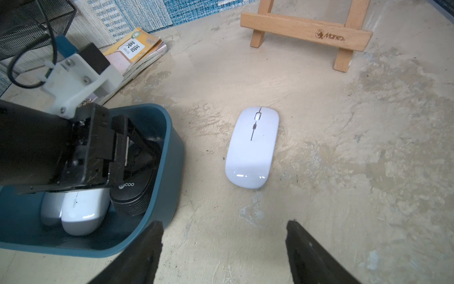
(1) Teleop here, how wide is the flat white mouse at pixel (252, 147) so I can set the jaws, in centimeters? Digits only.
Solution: 5.7
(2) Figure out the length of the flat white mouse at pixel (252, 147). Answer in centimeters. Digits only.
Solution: 10.9
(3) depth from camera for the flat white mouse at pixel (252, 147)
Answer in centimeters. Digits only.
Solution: 20.0
